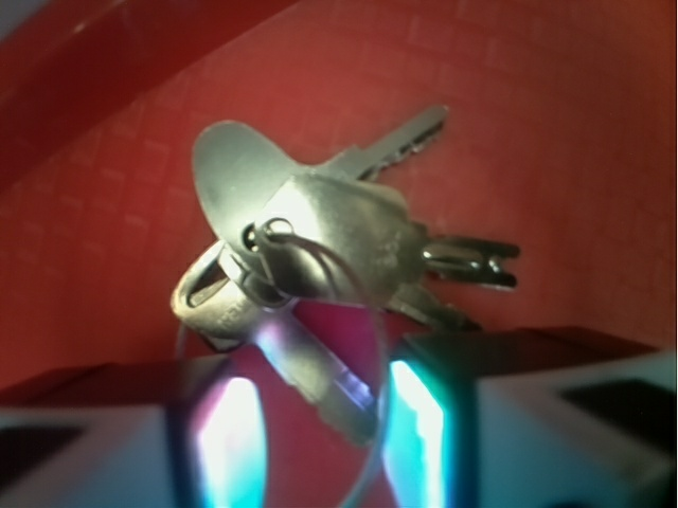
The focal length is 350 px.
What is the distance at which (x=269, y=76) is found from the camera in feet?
0.225

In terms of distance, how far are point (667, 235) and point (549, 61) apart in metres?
0.046

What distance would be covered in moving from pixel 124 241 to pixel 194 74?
0.037 metres

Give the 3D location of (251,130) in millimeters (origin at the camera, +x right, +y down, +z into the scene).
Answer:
(-13, -23, 63)

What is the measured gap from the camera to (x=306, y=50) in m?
0.068

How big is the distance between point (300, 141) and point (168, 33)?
3.2 centimetres

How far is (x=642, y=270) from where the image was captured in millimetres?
70

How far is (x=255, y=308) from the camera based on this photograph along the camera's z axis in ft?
0.220

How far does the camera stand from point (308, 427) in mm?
73

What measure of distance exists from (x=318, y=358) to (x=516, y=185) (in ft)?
0.173

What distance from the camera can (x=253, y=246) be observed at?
0.064 metres

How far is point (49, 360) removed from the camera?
73 millimetres

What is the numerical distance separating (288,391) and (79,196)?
6.0 cm

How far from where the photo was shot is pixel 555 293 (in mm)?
70

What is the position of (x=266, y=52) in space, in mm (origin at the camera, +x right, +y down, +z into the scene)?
(-11, -41, 68)

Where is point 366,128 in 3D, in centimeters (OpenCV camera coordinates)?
(0.9, -2.6, 6.9)

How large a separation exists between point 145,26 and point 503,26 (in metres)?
0.070

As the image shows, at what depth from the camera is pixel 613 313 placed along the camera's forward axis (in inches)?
2.76
